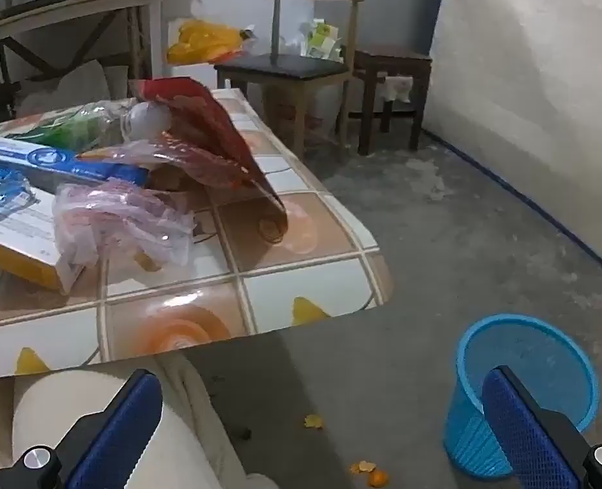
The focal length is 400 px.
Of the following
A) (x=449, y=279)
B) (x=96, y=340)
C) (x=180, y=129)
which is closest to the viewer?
(x=96, y=340)

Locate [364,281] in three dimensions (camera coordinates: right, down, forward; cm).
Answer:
(4.5, 2.7, 28.3)

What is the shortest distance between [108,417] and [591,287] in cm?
129.3

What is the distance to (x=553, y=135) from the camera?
1214 millimetres

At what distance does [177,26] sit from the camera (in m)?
1.898

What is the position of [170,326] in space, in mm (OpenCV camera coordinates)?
(-85, 52, 243)

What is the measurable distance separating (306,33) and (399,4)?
0.545 metres

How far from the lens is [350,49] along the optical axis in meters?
1.335

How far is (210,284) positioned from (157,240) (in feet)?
0.161

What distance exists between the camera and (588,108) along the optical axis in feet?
3.418

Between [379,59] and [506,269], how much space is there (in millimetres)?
948

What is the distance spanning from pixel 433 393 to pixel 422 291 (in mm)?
301

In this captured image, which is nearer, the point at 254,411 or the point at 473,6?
the point at 254,411

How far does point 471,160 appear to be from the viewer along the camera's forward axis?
166.7 centimetres

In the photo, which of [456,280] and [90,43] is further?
[90,43]

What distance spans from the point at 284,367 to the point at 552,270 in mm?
863

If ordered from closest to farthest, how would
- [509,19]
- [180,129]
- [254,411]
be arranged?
[180,129]
[254,411]
[509,19]

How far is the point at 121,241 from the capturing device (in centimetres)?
25.5

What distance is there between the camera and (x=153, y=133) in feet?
1.094

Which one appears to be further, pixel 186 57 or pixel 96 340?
pixel 186 57

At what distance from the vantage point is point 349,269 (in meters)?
0.289

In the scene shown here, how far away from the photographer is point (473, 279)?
0.995m

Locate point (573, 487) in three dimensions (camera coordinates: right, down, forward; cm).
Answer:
(5.3, 4.7, 5.3)
